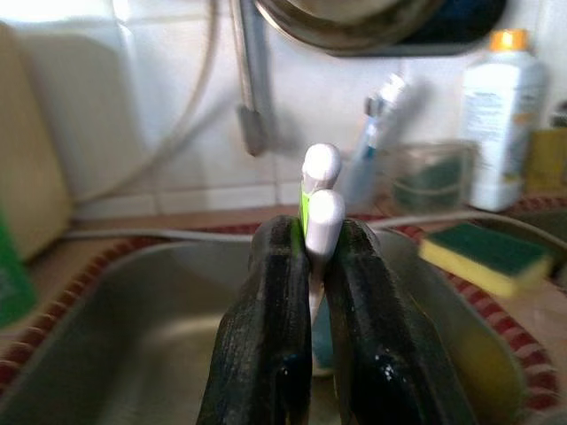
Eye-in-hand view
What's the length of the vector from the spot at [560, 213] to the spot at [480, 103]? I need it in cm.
21.1 cm

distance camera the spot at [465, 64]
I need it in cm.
51.8 cm

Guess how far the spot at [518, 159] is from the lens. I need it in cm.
48.3 cm

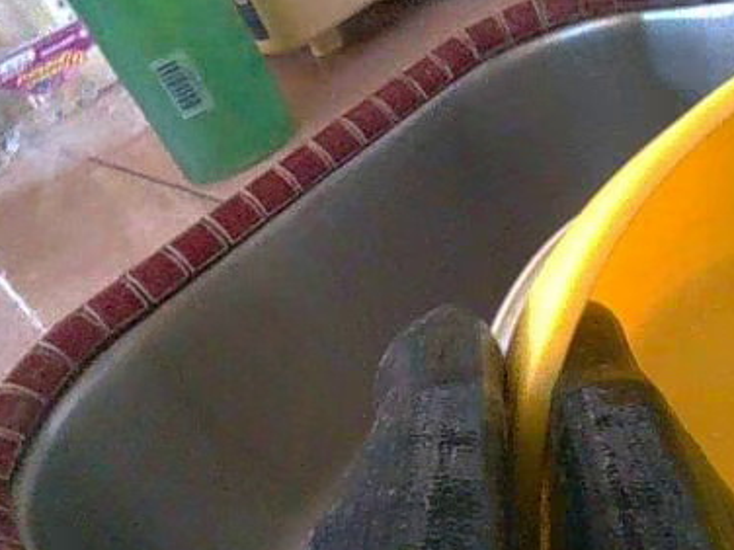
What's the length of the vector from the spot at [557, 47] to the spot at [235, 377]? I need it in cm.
21.3 cm

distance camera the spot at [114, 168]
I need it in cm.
46.3 cm

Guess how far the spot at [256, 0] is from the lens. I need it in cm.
40.0 cm

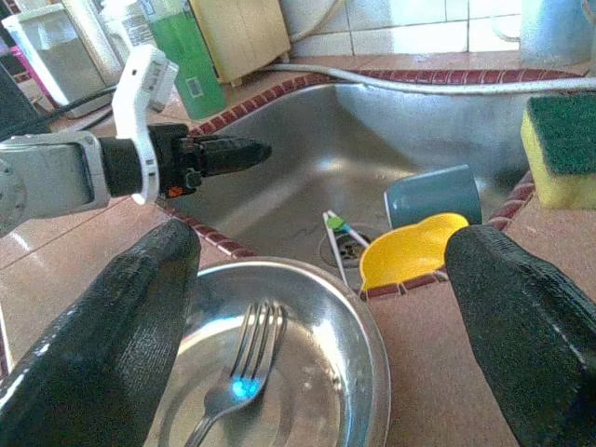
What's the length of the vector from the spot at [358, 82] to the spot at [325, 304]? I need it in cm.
41.8 cm

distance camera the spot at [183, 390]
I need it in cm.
18.8 cm

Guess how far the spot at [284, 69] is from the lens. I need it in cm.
64.1 cm

